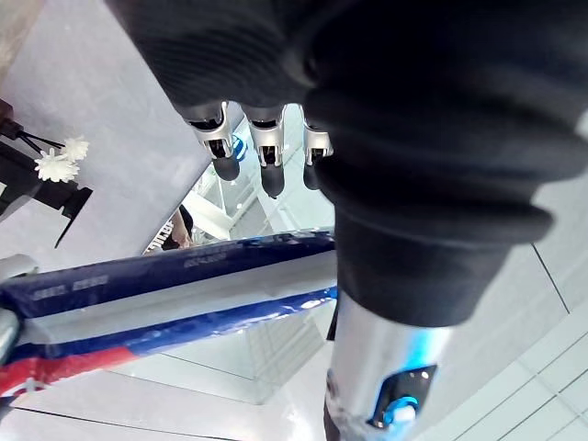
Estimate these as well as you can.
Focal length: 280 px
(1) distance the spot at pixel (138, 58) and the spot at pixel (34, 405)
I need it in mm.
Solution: 869 millimetres
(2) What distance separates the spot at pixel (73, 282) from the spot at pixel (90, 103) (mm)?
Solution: 476 millimetres
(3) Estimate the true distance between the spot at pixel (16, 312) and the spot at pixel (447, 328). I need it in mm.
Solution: 128 millimetres
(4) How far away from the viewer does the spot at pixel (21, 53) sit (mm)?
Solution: 382 millimetres
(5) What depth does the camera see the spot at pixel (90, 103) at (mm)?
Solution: 436 millimetres
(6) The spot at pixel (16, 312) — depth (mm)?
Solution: 89 millimetres
